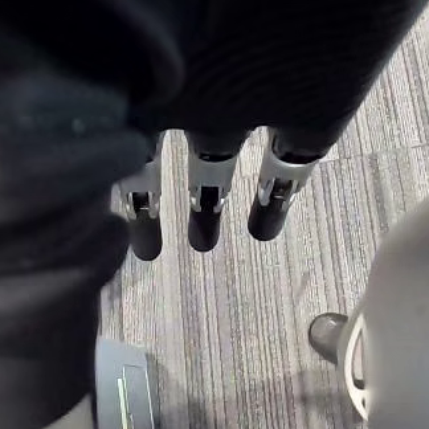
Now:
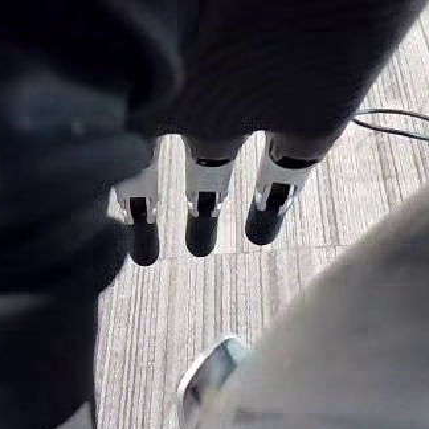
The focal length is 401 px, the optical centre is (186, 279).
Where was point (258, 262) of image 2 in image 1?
[362, 167]
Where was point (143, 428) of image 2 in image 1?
[282, 315]
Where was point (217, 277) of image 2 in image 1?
[325, 184]
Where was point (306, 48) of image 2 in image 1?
on the gripper
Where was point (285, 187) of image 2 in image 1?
on the gripper
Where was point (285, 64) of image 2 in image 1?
on the gripper
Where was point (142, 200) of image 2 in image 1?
on the gripper
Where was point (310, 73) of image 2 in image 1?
on the gripper
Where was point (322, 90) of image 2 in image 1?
on the gripper
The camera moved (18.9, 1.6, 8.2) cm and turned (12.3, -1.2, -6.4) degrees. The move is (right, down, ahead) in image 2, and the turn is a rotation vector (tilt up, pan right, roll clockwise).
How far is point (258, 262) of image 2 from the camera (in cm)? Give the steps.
Match in image 1: (362, 167)
Lens distortion: small
With the camera's turn undone = (362, 167) rotated by (-12.3, 1.2, 6.4) degrees = (373, 275)
Shift in x = 373 - 258 = 115 px
Pixels from centre = 373 - 186 = 187 px
Depth = (focal length * move right - pixels from centre * move ahead) / shift = (401 * 18.9 - 187 * 8.2) / 115 = (7578.9 - 1533.4) / 115 = 6045.5 / 115 = 52.6 cm
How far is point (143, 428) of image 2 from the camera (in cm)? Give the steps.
Match in image 1: (282, 315)
Lens distortion: small
With the camera's turn undone = (282, 315) rotated by (-12.3, 1.2, 6.4) degrees = (286, 417)
Shift in x = 286 - 143 = 143 px
Pixels from centre = 286 - 186 = 100 px
Depth = (focal length * move right - pixels from centre * move ahead) / shift = (401 * 18.9 - 100 * 8.2) / 143 = (7578.9 - 820) / 143 = 6758.9 / 143 = 47.3 cm
